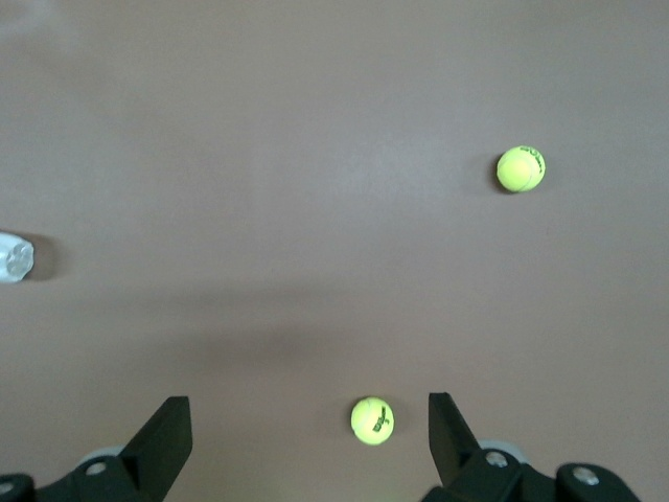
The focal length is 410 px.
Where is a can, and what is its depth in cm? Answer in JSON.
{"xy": [16, 258], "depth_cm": 62.3}
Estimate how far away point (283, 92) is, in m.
0.633
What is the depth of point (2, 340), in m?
0.672
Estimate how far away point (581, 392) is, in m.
0.675
